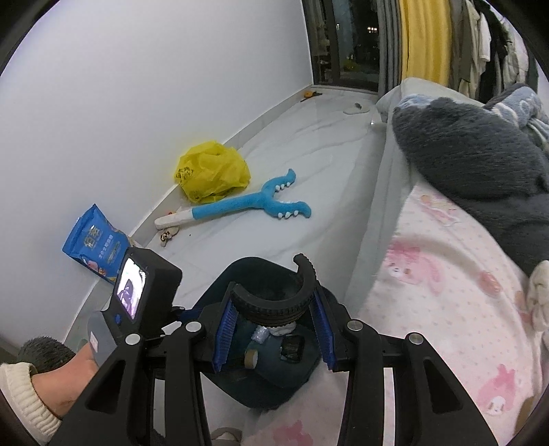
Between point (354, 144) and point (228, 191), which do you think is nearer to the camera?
point (228, 191)

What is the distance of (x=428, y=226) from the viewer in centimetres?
16.0

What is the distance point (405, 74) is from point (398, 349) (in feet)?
6.137

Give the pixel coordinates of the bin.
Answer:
(237, 278)

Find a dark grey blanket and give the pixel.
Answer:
(474,151)

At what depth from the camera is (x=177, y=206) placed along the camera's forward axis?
92.8 centimetres

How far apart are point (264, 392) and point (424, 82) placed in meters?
1.247

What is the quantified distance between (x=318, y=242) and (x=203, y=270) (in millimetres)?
417

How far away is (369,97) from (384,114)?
759 mm

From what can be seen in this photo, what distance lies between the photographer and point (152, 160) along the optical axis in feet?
2.479

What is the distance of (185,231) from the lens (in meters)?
0.847

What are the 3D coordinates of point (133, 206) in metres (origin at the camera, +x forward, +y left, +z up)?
(0.746, 0.595, 0.106)

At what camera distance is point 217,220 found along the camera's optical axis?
855 millimetres

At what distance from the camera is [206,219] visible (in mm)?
869

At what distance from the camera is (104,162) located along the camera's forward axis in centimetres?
56.7

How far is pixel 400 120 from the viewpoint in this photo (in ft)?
0.764

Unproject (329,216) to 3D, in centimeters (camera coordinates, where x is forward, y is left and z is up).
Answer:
(77.0, -20.8, 5.8)

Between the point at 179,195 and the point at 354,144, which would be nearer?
the point at 179,195

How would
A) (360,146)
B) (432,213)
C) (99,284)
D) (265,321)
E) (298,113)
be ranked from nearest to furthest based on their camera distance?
(265,321)
(432,213)
(99,284)
(360,146)
(298,113)
